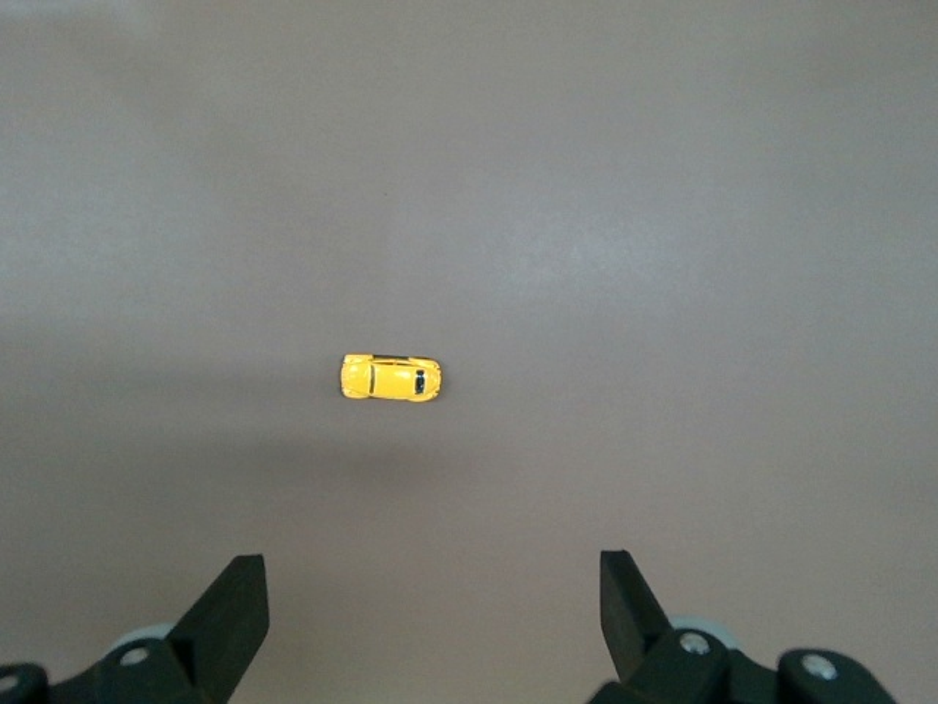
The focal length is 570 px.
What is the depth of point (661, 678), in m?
0.096
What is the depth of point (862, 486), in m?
0.627
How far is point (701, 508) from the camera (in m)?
0.632
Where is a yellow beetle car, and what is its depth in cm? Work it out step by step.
Pixel: (370, 374)
Endpoints: (340, 375), (440, 380)
Size in the image = √((440 − 340)² + (380 − 375)²) = 100 px
Real size ≈ 10.4 cm
Distance = focal length × real size ÷ size in the image = 570 × 10.4 ÷ 100 = 59.3 cm
